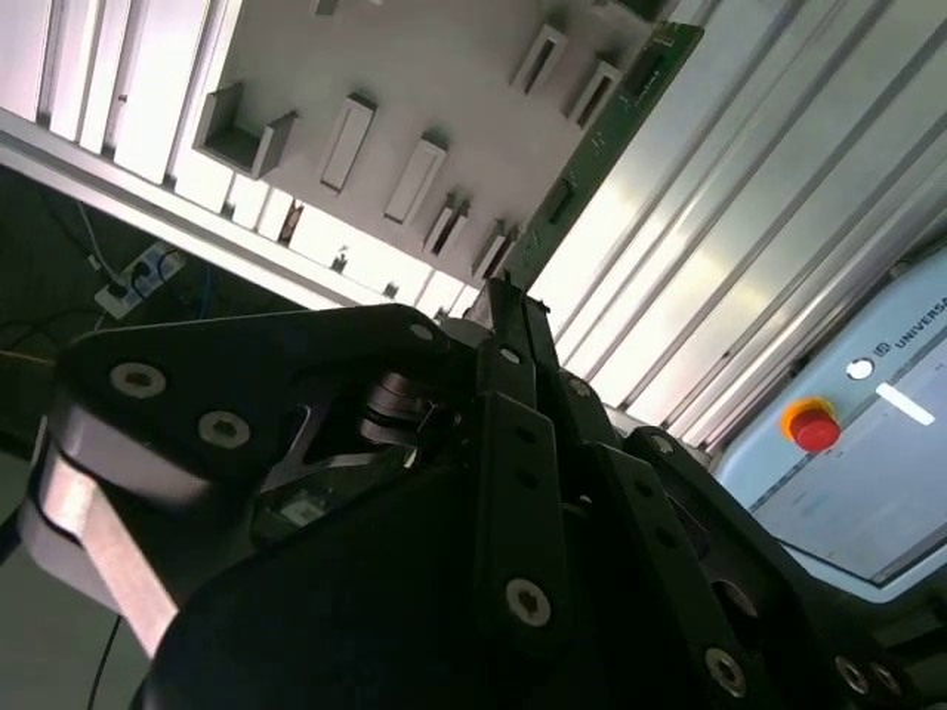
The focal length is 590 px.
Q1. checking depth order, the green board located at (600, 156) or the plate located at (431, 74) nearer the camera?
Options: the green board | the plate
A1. the green board

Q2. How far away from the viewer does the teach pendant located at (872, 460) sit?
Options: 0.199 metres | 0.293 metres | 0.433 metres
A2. 0.433 metres

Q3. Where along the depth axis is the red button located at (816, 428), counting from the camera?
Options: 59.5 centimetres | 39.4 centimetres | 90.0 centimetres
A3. 39.4 centimetres

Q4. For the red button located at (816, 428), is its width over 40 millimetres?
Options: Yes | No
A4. No

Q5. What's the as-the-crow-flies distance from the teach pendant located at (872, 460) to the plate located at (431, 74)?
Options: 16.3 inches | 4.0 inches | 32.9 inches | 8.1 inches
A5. 16.3 inches

